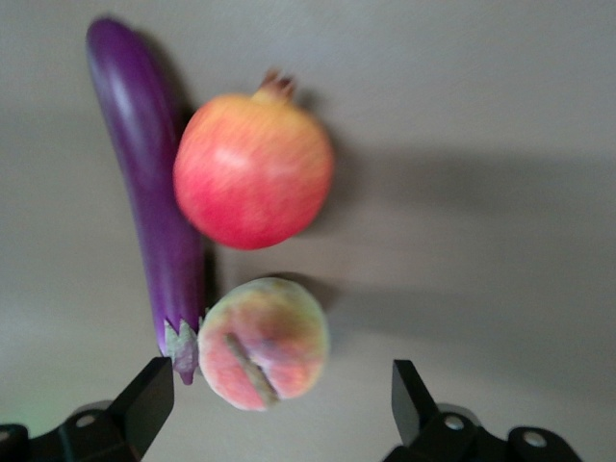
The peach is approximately seven centimetres in width.
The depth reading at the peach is twenty centimetres.
